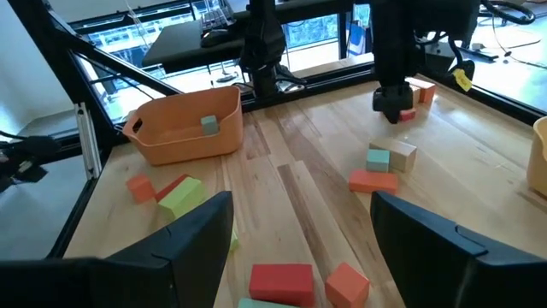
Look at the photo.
Query: Going to the orange block located at column 367, row 182 after the red block located at column 282, row 281, would the gripper head left or right?
1. left 2. right
Result: 2.
Query: Which direction, right or left, must x grow across the image so that the red block located at column 282, row 281 gets a smaller x than the orange block located at column 367, row 182?
1. left 2. right
Result: 2.
